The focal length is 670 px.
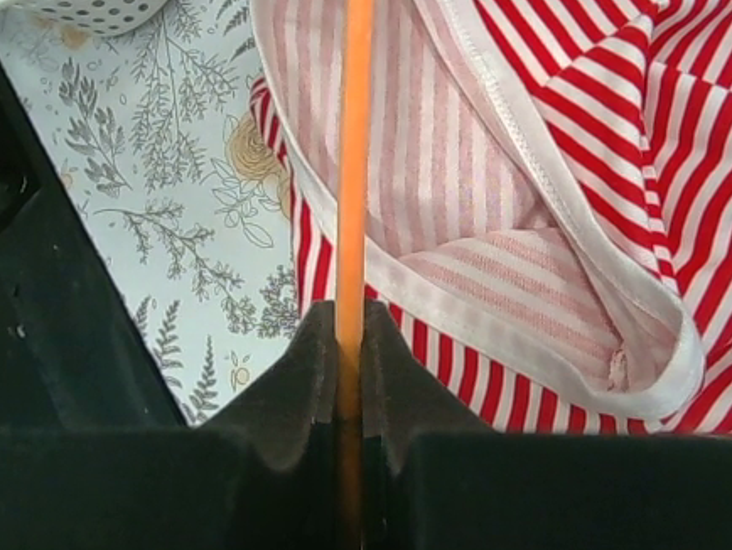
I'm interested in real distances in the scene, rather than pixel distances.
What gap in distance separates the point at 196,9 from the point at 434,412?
1.133ft

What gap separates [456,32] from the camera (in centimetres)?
23.8

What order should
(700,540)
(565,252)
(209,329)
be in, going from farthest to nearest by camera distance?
(209,329), (565,252), (700,540)

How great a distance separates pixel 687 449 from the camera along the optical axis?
1.36 inches

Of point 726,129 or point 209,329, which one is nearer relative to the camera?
point 726,129

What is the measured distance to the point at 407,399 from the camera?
3.57 inches

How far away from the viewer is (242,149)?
1.110 ft

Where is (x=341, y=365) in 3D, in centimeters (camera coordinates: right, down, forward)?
(-0.4, 1.4, 10.5)

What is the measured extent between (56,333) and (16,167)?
11.3cm

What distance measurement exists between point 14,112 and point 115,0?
13.6cm

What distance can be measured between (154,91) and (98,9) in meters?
0.052

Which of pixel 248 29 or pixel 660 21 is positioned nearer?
pixel 660 21

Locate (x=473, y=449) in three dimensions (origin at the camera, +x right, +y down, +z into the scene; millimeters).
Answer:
(5, 9, 35)

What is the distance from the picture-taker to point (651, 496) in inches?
1.30

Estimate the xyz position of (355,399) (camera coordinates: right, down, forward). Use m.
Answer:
(-0.002, 0.018, 0.096)

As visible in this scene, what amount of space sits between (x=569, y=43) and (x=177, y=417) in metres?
0.246

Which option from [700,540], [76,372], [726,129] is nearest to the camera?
[700,540]

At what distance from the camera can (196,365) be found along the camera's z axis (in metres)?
0.329

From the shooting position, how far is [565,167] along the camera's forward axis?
20.0 centimetres

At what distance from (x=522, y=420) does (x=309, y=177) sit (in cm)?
10.8

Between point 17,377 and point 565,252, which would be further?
point 17,377

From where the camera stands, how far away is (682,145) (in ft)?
0.664

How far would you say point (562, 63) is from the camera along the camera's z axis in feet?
0.727
